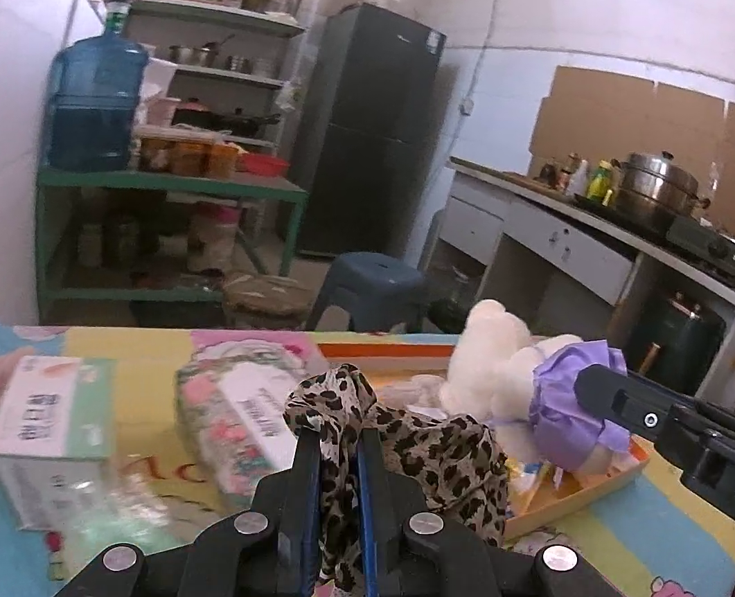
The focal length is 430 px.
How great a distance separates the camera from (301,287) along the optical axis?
47.68 inches

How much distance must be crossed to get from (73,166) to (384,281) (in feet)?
3.206

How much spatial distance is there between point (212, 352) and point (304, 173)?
2.107 meters

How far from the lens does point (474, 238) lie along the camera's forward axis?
1517 mm

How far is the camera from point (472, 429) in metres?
0.131

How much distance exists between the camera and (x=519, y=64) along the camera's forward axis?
1.940 metres

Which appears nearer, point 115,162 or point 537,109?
point 115,162

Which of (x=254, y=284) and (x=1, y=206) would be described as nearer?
(x=1, y=206)

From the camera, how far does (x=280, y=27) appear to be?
6.605 feet

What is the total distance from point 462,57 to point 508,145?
753mm

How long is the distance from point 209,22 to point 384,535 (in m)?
2.650

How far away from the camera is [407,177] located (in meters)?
2.537

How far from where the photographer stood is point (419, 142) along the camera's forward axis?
2.451 metres

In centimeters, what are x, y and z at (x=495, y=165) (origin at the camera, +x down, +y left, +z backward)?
(-70.4, -67.9, -211.6)

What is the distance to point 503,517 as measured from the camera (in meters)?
0.114

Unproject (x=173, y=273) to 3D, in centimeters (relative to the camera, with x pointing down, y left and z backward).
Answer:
(-11.2, 81.1, -166.6)

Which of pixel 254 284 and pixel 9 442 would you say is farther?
pixel 254 284

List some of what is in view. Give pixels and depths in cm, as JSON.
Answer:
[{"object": "tray", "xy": [580, 495], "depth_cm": 28.4}]
